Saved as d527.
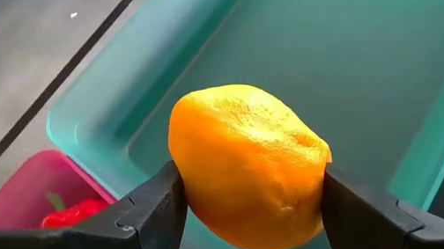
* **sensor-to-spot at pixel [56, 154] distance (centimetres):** 14.7
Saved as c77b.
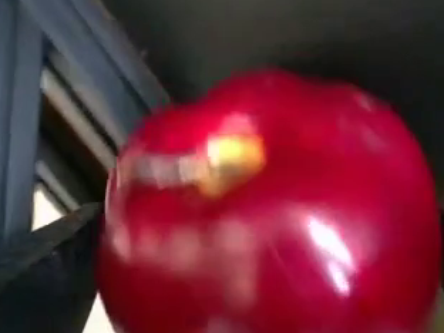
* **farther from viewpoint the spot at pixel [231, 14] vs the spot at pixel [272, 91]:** spot at pixel [231, 14]
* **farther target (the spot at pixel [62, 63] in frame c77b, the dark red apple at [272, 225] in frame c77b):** spot at pixel [62, 63] in frame c77b
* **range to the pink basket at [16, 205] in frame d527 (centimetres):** 14.8
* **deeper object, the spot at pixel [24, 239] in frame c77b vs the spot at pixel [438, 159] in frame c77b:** spot at pixel [438, 159] in frame c77b
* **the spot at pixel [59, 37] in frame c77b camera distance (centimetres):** 12.9
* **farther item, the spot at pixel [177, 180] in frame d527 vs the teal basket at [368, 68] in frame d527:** teal basket at [368, 68] in frame d527
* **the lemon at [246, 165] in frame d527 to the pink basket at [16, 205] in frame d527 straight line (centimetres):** 13.3
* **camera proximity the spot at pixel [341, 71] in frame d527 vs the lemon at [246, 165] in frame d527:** lemon at [246, 165] in frame d527
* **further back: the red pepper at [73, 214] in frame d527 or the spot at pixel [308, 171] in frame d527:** red pepper at [73, 214] in frame d527
